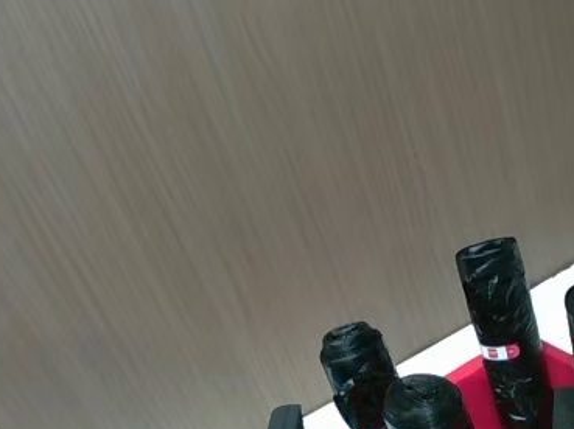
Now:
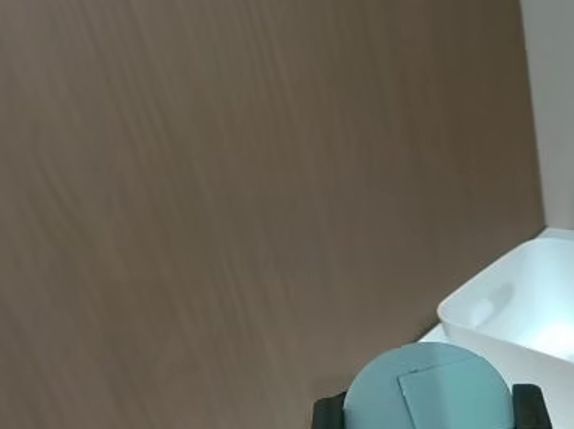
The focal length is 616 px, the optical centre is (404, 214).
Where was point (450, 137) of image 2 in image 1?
out of view
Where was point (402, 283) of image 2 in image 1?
out of view
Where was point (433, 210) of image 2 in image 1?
out of view
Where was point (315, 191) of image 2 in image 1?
[496, 73]
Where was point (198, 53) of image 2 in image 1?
out of view
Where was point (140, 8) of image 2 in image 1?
out of view
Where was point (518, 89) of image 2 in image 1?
out of view
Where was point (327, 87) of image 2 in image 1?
out of view
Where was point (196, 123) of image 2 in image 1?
out of view
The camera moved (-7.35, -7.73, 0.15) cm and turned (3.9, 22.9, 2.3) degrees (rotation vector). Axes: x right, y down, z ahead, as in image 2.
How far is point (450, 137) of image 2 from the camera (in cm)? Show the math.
In image 1: out of view, so can't triangulate
Depth by eye ≈ 79.2 cm
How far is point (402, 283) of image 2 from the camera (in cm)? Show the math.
In image 1: out of view, so can't triangulate
Depth by eye ≈ 74.7 cm
